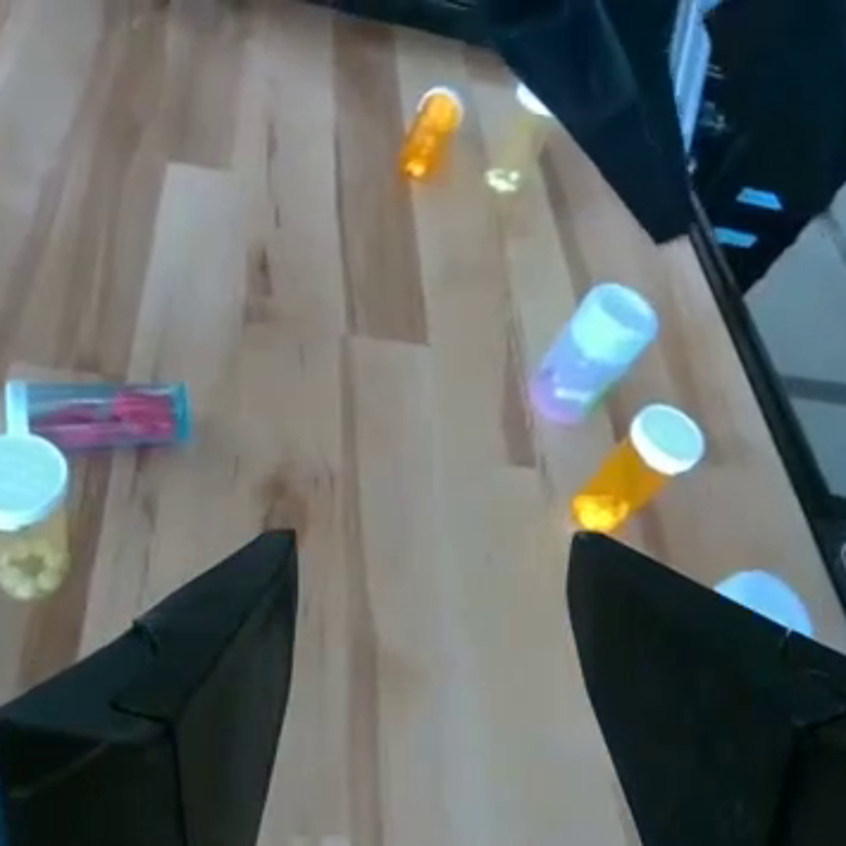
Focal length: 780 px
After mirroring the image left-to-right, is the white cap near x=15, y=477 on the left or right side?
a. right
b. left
a
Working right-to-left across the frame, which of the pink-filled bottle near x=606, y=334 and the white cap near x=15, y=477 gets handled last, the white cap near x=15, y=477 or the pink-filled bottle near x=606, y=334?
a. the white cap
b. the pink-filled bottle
a
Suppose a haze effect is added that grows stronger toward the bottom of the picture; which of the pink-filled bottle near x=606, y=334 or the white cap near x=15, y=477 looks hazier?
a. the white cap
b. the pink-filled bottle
a
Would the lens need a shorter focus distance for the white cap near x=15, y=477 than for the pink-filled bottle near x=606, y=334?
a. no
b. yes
b
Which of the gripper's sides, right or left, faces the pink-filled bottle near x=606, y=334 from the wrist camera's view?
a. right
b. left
a
